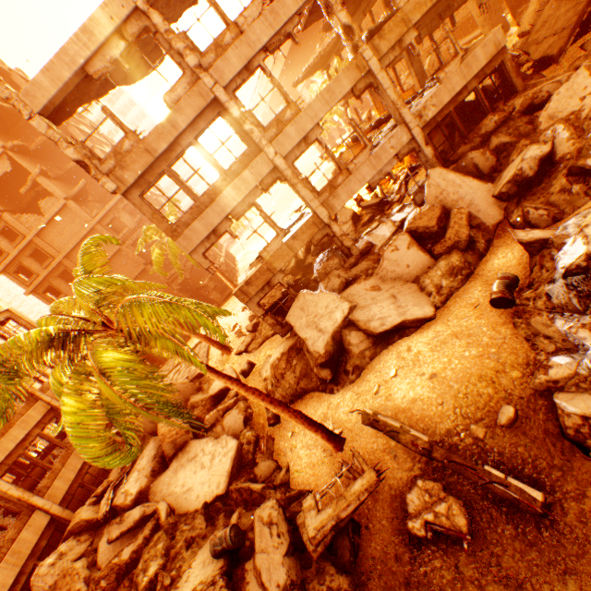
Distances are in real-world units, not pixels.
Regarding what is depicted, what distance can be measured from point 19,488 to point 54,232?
1035 inches

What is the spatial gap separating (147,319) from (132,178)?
676 cm

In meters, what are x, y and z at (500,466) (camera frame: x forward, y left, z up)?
(5.56, -3.85, -3.22)

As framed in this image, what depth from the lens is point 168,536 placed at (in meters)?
9.43

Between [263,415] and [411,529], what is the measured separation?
7867mm

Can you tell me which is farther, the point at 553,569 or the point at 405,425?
the point at 405,425

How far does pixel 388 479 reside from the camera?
22.5ft

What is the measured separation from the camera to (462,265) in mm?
9445

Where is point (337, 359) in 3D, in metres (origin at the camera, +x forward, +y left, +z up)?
(10.51, -1.49, -2.28)

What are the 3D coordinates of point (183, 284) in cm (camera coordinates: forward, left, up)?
(3741, 1420, 134)

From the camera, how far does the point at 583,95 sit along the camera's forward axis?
8844 mm

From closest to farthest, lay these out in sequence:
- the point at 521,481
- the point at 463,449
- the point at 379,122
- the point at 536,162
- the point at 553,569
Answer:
1. the point at 553,569
2. the point at 521,481
3. the point at 463,449
4. the point at 536,162
5. the point at 379,122

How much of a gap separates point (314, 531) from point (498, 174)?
1272 centimetres

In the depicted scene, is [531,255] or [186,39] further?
[186,39]

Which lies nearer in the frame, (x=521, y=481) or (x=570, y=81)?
(x=521, y=481)

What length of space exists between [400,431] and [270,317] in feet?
25.3

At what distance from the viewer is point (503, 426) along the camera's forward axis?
19.6 feet

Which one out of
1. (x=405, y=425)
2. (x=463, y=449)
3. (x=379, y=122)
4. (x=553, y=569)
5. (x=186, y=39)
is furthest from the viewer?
(x=379, y=122)

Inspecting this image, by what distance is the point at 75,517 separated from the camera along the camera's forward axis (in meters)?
12.3

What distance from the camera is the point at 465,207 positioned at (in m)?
10.6

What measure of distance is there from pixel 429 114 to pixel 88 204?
35750 millimetres

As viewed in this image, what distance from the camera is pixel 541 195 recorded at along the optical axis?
354 inches

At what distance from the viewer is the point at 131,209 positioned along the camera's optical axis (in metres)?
38.2
